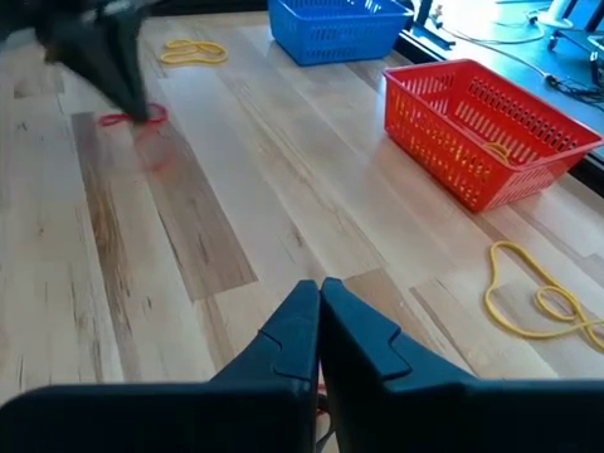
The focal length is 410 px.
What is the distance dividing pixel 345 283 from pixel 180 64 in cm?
32.7

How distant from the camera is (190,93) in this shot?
406 millimetres

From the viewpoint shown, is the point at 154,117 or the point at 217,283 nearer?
the point at 217,283

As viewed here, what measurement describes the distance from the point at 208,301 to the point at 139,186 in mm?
117

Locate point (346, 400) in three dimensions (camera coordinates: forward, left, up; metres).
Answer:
(0.075, -0.008, -0.032)

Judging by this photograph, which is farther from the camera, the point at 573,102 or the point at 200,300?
the point at 573,102

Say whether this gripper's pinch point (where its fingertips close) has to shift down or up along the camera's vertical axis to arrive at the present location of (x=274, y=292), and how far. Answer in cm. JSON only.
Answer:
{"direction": "down", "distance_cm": 2.2}

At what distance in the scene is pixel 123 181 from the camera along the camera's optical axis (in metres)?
0.303

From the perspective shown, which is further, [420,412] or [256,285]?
[256,285]

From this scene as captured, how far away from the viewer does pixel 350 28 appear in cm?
46.7

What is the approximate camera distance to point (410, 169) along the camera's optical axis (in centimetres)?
36.4

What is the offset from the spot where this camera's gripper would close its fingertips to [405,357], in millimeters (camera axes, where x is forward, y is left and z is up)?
(-44, -11, -2)

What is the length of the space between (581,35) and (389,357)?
394.0 cm

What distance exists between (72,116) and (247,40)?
253mm

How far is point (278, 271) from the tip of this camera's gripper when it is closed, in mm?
156

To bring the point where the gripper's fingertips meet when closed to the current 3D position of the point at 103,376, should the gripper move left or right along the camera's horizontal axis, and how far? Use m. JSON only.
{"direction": "left", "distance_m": 0.106}

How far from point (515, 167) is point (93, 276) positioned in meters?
0.284

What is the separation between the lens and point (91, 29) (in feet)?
0.896

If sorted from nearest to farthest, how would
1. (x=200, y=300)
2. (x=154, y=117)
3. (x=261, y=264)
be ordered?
(x=200, y=300) → (x=261, y=264) → (x=154, y=117)

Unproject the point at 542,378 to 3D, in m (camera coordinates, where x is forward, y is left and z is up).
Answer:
(0.237, -0.137, -0.086)

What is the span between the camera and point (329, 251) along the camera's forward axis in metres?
0.283

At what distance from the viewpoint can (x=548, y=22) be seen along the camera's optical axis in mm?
3357

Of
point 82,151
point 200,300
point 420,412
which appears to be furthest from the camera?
point 82,151

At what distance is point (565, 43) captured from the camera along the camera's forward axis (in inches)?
124.61

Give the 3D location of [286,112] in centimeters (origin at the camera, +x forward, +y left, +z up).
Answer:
(40.4, 1.6, 11.2)

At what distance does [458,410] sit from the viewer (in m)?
0.038

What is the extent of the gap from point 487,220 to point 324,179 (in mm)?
133
